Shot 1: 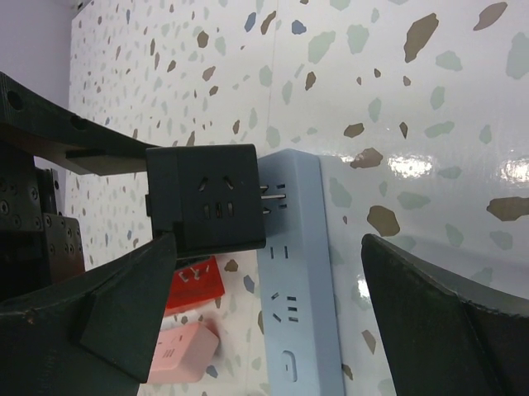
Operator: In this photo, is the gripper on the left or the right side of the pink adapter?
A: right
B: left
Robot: A: right
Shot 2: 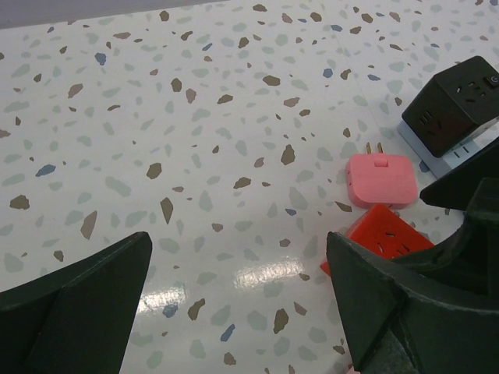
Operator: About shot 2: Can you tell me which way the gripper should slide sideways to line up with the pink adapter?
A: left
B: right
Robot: B: right
